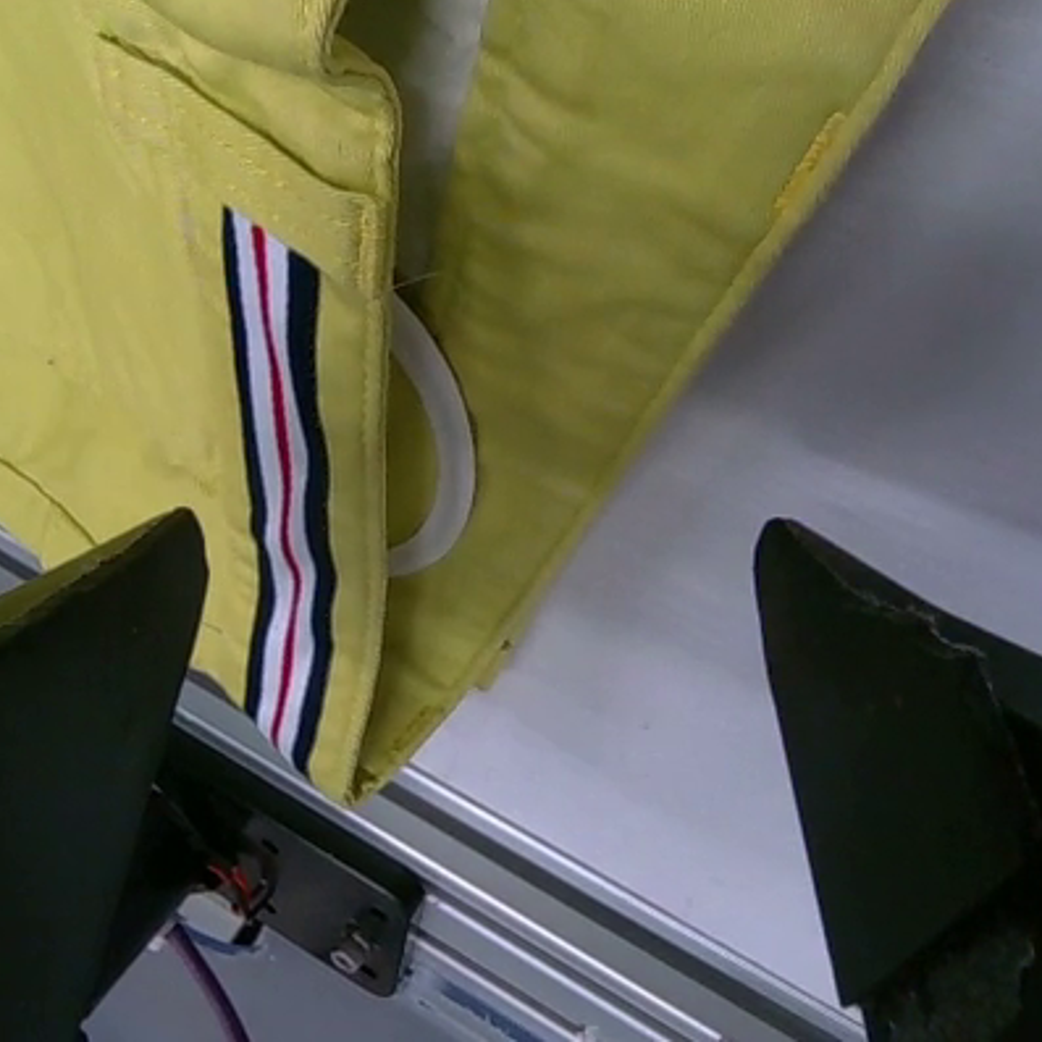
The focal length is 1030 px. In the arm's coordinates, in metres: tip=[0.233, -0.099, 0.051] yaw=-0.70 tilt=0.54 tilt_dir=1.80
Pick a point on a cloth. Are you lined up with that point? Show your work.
Cloth: at (43, 148)
Spot straight below the gripper: (535, 471)
Offset right in the image ~ -0.095 m
Offset up in the image ~ 0.039 m
Image right, in the arm's axes = (cos(yaw), sin(yaw)) = (cos(-0.70), sin(-0.70)) = (0.765, -0.644)
Image up, in the arm's axes = (-sin(yaw), cos(yaw)) = (0.644, 0.765)
Move = offset right * image right + offset up * image up = -0.095 * (0.765, -0.644) + 0.039 * (0.644, 0.765) = (-0.048, 0.091) m
Goal = tip + move = (0.233, -0.099) + (-0.048, 0.091) = (0.185, -0.008) m
Length of the move = sqrt((-0.048)**2 + 0.091**2) = 0.103 m
Lined up (within 0.02 m)? 0.103 >= 0.02, so no
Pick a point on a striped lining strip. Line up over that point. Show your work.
Striped lining strip: at (271, 282)
Spot straight below the gripper: (535, 471)
Offset right in the image ~ -0.030 m
Offset up in the image ~ 0.037 m
Image right, in the arm's axes = (cos(yaw), sin(yaw)) = (cos(-0.70), sin(-0.70)) = (0.765, -0.644)
Image up, in the arm's axes = (-sin(yaw), cos(yaw)) = (0.644, 0.765)
Move = offset right * image right + offset up * image up = -0.030 * (0.765, -0.644) + 0.037 * (0.644, 0.765) = (0.001, 0.048) m
Goal = tip + move = (0.233, -0.099) + (0.001, 0.048) = (0.234, -0.051) m
Length of the move = sqrt(0.001**2 + 0.048**2) = 0.048 m
Already lined up (within 0.02 m)? 0.048 >= 0.02, so no
